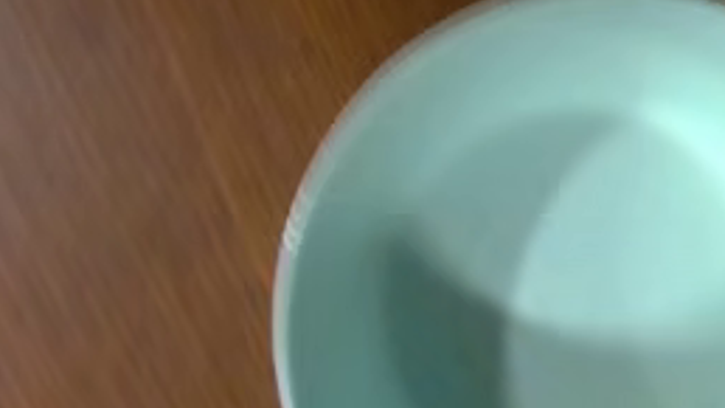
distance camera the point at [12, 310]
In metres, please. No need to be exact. The camera is 0.21 meters from the point at [12, 310].
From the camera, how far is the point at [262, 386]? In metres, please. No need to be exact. Estimated at 0.21 meters.
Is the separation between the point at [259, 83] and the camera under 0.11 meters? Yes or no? no
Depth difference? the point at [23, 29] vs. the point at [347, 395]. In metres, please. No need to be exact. The point at [23, 29] is farther by 0.03 meters.
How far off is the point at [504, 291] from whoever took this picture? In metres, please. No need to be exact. It's about 0.20 meters away.
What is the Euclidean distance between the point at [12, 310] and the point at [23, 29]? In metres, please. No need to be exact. Roughly 0.06 meters.
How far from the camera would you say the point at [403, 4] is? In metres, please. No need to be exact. Roughly 0.21 meters from the viewpoint.
